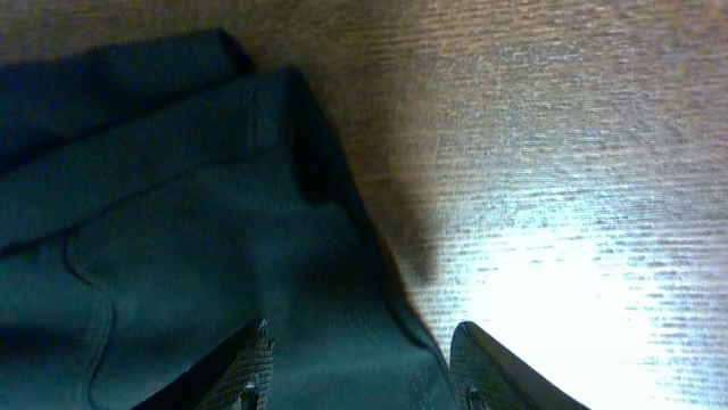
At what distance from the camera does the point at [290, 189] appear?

approx. 9.9 cm

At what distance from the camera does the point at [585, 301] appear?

approx. 10.8 cm

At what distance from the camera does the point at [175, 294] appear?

approx. 11.4 cm

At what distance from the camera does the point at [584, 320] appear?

approx. 11.0 cm

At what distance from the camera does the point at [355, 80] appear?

approx. 9.2 cm

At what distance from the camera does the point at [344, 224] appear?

approx. 10.3 cm

